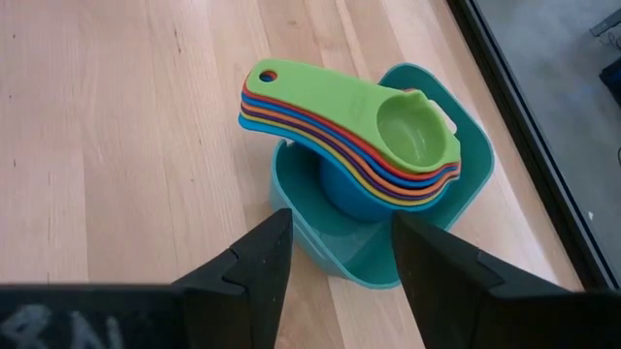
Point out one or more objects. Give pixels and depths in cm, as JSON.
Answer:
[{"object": "measuring cups", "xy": [358, 131], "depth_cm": 17.6}, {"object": "basket", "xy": [473, 179], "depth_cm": 22.1}, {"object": "table", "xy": [116, 126], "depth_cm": 21.0}]

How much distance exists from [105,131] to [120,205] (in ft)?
0.17

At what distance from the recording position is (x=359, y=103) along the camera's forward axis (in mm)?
185

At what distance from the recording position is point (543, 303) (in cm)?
4.5

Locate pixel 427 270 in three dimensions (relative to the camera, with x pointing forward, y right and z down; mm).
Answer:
(79, 29, 25)

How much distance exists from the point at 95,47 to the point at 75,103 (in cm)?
4.7

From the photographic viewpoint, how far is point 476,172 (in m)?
0.22

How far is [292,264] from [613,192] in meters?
2.29

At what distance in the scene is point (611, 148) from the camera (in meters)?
1.89

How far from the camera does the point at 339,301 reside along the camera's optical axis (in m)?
0.21

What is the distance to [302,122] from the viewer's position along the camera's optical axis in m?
0.18

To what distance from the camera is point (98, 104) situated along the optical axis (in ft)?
0.69

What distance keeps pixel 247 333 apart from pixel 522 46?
251.5cm

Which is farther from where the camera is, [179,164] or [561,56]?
[561,56]

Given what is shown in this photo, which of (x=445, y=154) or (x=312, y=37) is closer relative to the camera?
(x=445, y=154)

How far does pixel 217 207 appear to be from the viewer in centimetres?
21.2

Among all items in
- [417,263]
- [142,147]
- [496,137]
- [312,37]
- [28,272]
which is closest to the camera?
[417,263]

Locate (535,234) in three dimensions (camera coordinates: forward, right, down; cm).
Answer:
(29.0, 21.0, 5.8)
